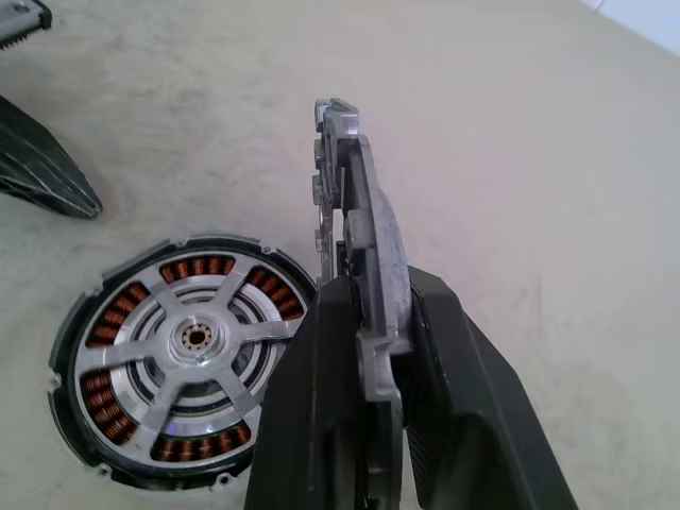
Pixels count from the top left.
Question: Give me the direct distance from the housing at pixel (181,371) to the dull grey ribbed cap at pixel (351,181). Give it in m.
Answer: About 0.086 m.

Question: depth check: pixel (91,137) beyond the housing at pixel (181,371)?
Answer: yes

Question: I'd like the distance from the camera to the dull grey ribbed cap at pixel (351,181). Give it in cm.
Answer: Close to 9.1 cm.

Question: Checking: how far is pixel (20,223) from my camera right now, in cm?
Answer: Somewhere near 18.1 cm.

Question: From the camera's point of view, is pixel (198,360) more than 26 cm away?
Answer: no

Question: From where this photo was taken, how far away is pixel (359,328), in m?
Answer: Somewhere near 0.070 m.

